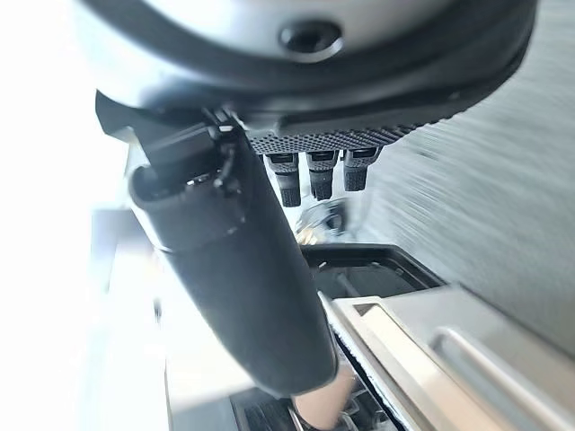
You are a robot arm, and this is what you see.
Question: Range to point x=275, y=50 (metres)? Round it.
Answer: 0.05

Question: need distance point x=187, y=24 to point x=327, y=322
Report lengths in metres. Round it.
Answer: 0.08

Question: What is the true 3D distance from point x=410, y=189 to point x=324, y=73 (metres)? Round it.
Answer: 0.92

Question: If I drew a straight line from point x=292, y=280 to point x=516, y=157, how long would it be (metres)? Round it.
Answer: 0.77

